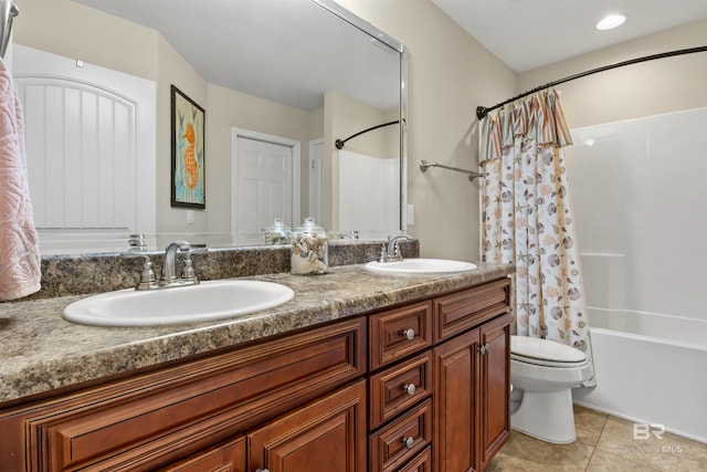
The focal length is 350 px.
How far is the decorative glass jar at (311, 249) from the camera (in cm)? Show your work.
Edge pixels: (310, 216), (310, 274)
Actual span ≈ 20.2 cm
Span in the image = 274 - 216 = 58 px
Distance from the camera = focal length * actual span / span in the image = 350 * 20.2 / 58 = 121.9 cm
